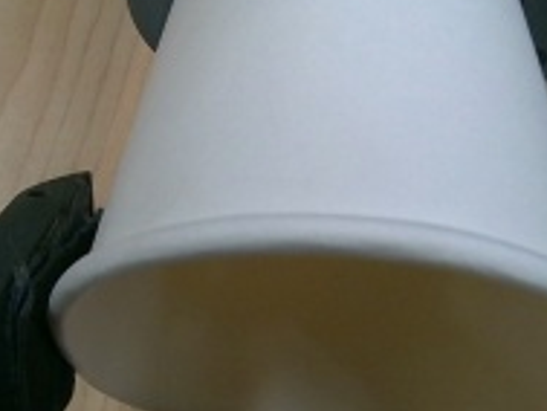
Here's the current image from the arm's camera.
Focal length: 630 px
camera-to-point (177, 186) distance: 6.0 centimetres.
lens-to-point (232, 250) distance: 5.4 centimetres.
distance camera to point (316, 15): 6.9 centimetres.
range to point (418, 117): 6.2 centimetres.
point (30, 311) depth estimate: 6.7 centimetres.
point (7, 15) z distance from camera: 22.6 centimetres.
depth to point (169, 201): 5.9 centimetres.
